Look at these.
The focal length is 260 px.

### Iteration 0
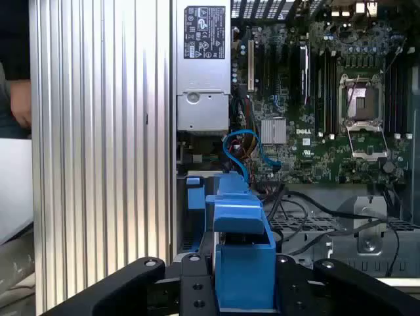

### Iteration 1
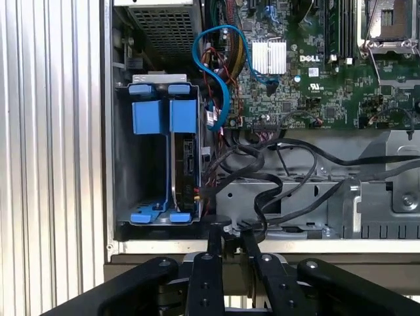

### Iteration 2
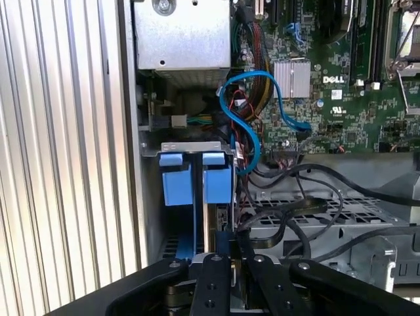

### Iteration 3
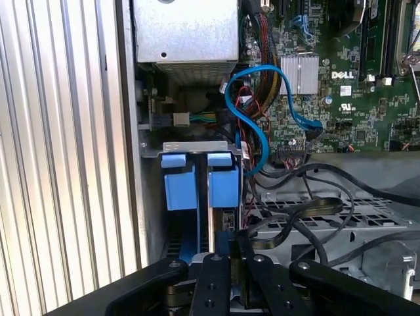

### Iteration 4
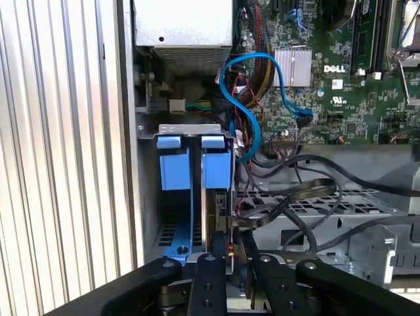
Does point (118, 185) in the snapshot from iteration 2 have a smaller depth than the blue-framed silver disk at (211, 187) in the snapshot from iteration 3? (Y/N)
N
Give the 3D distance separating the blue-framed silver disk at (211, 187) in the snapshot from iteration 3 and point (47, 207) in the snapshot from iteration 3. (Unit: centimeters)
26.4 cm
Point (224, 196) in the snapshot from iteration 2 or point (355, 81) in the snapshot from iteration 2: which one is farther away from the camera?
point (355, 81) in the snapshot from iteration 2
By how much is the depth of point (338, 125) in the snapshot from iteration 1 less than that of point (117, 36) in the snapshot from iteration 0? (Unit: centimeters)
12.7 cm
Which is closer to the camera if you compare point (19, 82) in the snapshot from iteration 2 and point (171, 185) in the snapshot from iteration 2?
point (171, 185) in the snapshot from iteration 2
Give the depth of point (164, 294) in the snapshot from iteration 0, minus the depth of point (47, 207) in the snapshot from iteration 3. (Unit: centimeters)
-23.4 cm
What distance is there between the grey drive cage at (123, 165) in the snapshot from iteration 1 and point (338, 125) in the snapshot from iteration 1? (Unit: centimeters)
28.0 cm
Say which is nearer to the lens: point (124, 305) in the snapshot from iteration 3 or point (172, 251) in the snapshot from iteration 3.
point (124, 305) in the snapshot from iteration 3
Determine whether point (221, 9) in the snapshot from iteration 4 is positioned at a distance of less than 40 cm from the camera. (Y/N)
Y
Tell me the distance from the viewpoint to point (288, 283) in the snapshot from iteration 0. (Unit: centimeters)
9.2 cm
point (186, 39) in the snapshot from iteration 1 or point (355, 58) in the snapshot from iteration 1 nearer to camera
point (186, 39) in the snapshot from iteration 1
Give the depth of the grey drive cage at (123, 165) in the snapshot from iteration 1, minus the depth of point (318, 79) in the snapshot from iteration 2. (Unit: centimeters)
-8.1 cm
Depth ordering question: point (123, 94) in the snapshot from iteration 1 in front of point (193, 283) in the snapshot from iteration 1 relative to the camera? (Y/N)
N
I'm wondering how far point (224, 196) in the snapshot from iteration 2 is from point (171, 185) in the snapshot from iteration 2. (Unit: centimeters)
4.1 cm
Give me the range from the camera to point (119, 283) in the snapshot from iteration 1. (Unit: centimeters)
8.8 cm
